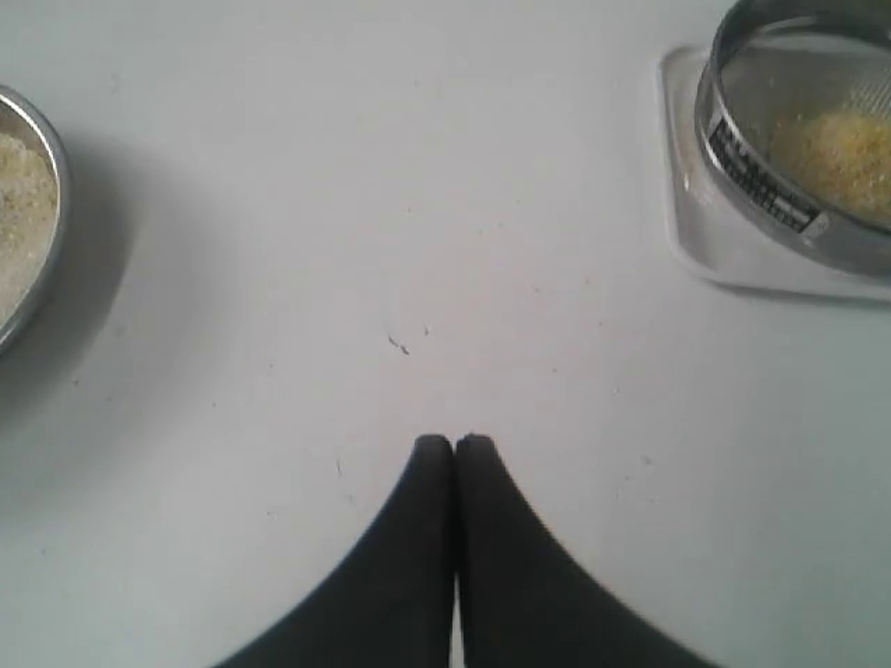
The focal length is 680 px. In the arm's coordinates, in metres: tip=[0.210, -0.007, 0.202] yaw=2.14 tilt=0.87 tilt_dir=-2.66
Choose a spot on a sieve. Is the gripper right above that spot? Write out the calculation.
Sieve: at (781, 181)
Where the gripper would land: (399, 603)
Error right in the picture ≈ 0.193 m
Error up in the picture ≈ 0.202 m
Picture right, in the arm's axes = (cos(yaw), sin(yaw)) = (cos(2.14), sin(2.14)) = (-0.539, 0.842)
Picture up, in the arm's axes = (-sin(yaw), cos(yaw)) = (-0.842, -0.539)
Move = error right · picture right + error up · picture up = 0.193 · (-0.539, 0.842) + 0.202 · (-0.842, -0.539) = (-0.274, 0.054) m
Goal = tip + move = (0.210, -0.007) + (-0.274, 0.054) = (-0.064, 0.047) m
Length of the move = √((-0.274)² + 0.054²) = 0.279 m
Lined up (within 0.02 m)? 0.279 ≥ 0.02, so no
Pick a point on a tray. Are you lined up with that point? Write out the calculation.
Tray: at (696, 235)
Where the gripper would land: (399, 603)
Error right in the picture ≈ 0.167 m
Error up in the picture ≈ 0.198 m
Picture right, in the arm's axes = (cos(yaw), sin(yaw)) = (cos(2.14), sin(2.14)) = (-0.539, 0.842)
Picture up, in the arm's axes = (-sin(yaw), cos(yaw)) = (-0.842, -0.539)
Move = error right · picture right + error up · picture up = 0.167 · (-0.539, 0.842) + 0.198 · (-0.842, -0.539) = (-0.257, 0.034) m
Goal = tip + move = (0.210, -0.007) + (-0.257, 0.034) = (-0.047, 0.027) m
Length of the move = √((-0.257)² + 0.034²) = 0.259 m
Lined up (within 0.02 m)? 0.259 ≥ 0.02, so no
